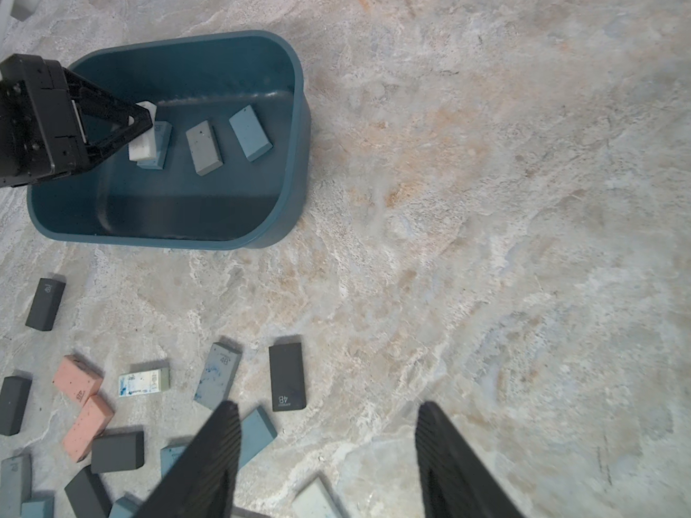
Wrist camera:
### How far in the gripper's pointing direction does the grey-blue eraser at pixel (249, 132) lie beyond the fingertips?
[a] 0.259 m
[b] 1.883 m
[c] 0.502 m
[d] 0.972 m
[a]

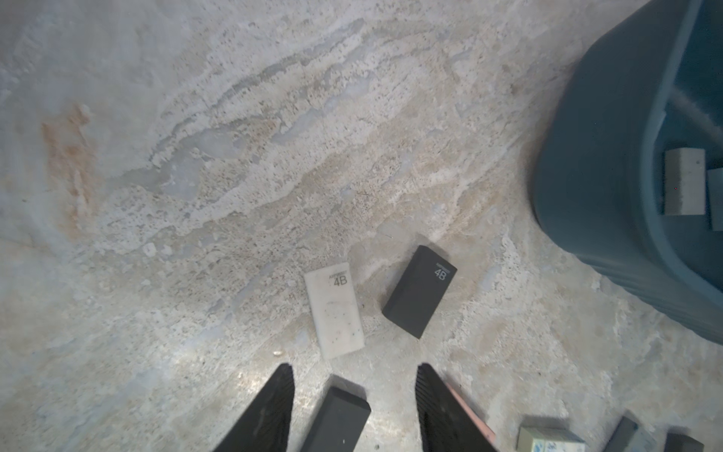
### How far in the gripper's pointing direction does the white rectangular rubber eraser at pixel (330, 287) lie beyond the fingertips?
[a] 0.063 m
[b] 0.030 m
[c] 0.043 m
[c]

